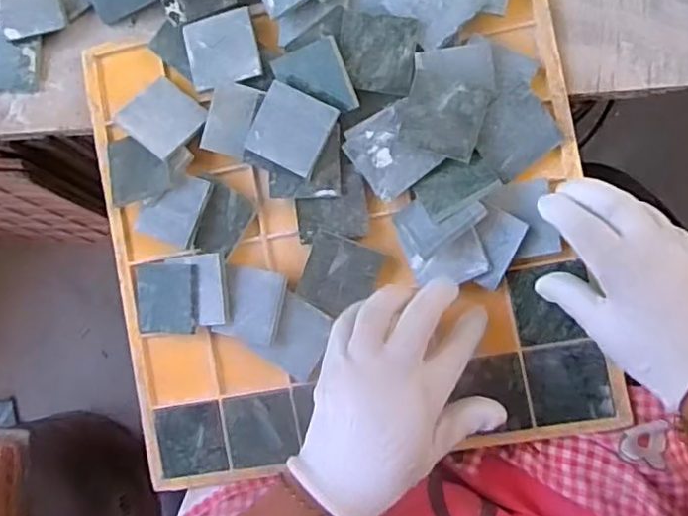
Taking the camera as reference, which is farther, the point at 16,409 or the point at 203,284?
the point at 16,409

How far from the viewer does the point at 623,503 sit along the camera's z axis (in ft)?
1.325

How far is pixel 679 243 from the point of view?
1.133 feet

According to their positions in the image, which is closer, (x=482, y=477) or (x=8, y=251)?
(x=482, y=477)

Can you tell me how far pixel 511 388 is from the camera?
1.382ft

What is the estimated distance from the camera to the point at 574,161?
41.7cm

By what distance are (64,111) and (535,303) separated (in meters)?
0.384

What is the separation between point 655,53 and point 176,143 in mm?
329

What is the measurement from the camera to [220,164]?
47.3 centimetres

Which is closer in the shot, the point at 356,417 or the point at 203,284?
the point at 356,417

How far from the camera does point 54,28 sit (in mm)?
493

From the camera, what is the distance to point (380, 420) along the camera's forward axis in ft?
1.186

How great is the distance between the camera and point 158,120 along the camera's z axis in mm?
463

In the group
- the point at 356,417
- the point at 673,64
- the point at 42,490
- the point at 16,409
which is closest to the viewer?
the point at 356,417

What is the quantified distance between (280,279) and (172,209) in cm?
9.4

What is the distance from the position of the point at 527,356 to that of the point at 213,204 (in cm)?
23.9

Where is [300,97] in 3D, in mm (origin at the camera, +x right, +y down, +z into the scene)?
(-29, -107, 427)

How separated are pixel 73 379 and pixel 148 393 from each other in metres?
0.671

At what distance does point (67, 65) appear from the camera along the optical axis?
50.9 centimetres

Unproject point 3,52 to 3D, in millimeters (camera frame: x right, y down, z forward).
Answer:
(-266, -160, 502)

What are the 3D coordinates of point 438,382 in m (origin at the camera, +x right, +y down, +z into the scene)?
(0.054, 0.071, 0.370)

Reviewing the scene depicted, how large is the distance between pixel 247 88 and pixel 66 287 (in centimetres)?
77.8

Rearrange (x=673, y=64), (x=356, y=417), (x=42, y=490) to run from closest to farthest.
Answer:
(x=356, y=417)
(x=673, y=64)
(x=42, y=490)
